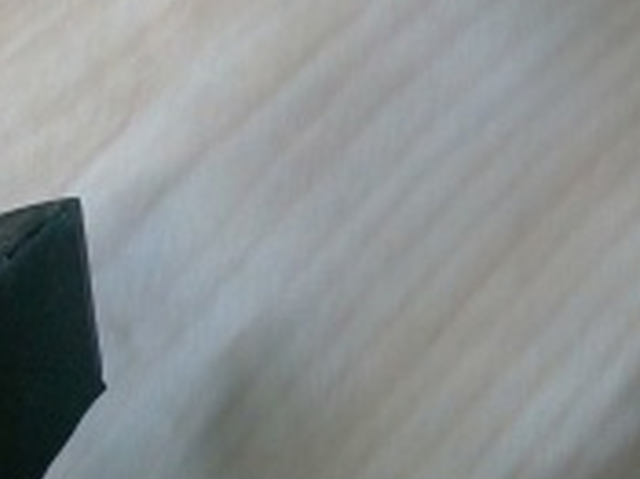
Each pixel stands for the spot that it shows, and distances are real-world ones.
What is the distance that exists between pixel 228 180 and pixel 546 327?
0.176 feet

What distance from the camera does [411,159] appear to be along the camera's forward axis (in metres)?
0.124

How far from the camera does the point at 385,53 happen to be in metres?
0.129

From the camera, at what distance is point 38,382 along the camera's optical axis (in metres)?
0.082

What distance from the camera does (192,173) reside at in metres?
0.128

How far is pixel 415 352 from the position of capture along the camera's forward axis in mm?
116

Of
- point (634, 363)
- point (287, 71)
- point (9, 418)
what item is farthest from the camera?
point (287, 71)

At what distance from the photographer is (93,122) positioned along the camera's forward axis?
0.133m

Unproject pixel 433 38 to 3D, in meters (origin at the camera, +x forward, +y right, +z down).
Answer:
(0.129, 0.019, -0.033)

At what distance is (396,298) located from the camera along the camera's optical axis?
0.387 ft

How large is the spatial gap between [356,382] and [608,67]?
6.4 cm

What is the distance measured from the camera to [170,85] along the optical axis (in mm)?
133

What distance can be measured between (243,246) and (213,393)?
2.2cm

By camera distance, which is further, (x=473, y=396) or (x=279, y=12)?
(x=279, y=12)

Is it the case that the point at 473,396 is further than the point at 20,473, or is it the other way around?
the point at 473,396

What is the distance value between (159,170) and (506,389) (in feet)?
0.208

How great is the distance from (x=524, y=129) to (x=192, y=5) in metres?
0.060

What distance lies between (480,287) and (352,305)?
0.019 meters

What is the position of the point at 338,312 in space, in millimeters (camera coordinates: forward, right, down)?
(119, 3, 11)

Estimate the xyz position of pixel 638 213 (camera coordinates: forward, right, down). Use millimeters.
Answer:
(116, 48, -4)

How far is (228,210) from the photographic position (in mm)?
126

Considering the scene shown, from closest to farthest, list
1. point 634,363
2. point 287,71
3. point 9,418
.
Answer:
1. point 9,418
2. point 634,363
3. point 287,71

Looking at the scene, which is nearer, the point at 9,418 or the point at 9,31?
the point at 9,418
